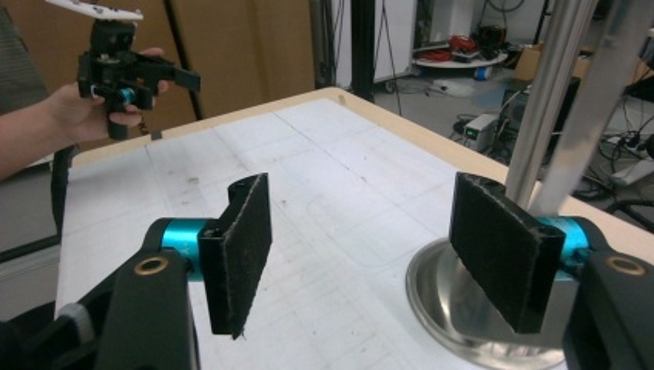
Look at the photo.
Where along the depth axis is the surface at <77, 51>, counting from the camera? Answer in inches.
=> 61.9 in
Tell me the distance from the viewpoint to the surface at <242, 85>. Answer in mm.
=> 2011 mm
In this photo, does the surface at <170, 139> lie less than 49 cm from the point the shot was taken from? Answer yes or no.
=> No
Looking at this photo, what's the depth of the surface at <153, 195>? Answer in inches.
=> 18.8 in
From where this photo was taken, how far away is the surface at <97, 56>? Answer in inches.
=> 15.8 in
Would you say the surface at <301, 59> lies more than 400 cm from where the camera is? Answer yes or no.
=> No
